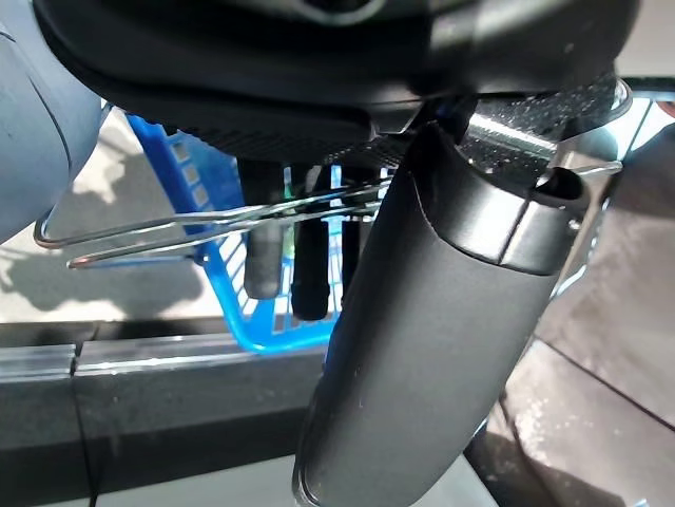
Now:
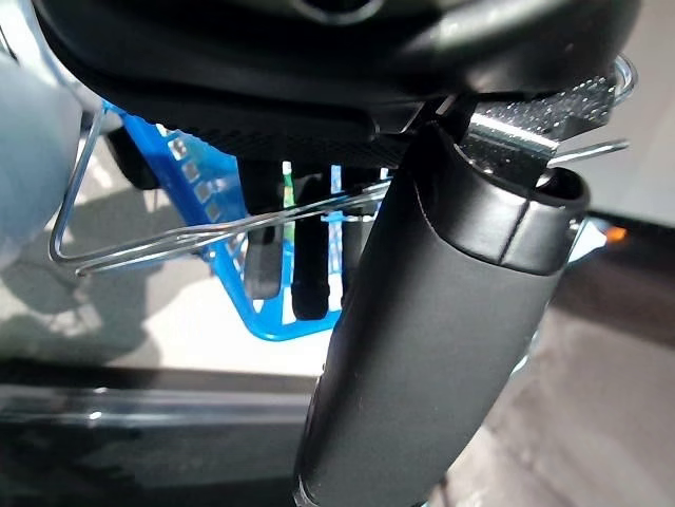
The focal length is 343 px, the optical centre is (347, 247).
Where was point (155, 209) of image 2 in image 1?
hidden
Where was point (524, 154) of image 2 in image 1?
on the gripper
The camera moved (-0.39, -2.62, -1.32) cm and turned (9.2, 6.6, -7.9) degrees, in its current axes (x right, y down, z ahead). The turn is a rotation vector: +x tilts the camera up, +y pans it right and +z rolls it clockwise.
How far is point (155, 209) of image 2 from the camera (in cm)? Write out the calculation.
Same point in image 1: hidden, so can't triangulate
Estimated depth ≈ 60.9 cm
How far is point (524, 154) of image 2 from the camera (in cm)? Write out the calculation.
Same point in image 1: it moves with the camera, so can't triangulate
Estimated depth ≈ 5.9 cm
